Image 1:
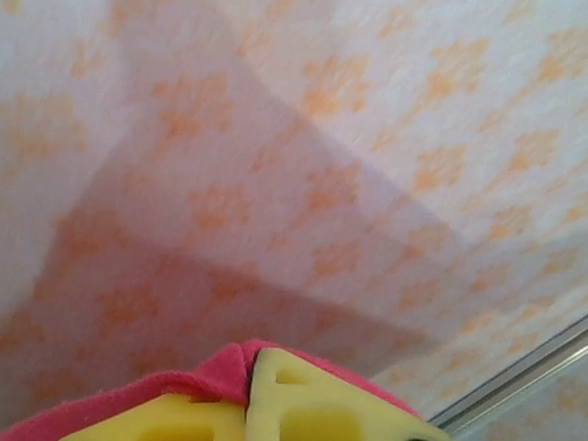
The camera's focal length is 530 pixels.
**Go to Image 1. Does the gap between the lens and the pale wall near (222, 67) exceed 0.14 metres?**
yes

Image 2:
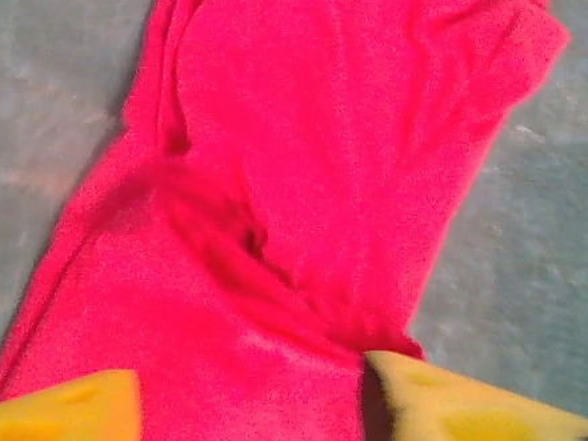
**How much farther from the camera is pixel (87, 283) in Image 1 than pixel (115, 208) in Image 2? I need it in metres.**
0.196 metres

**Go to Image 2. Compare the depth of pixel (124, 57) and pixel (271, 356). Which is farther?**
pixel (271, 356)

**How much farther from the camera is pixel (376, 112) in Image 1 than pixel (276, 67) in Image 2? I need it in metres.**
0.143 metres

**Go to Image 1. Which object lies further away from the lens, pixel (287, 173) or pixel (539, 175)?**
pixel (539, 175)

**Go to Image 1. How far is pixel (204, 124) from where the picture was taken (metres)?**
0.330 metres

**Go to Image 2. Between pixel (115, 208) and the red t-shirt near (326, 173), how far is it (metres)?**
0.100 metres

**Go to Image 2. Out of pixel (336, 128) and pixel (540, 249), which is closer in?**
pixel (336, 128)

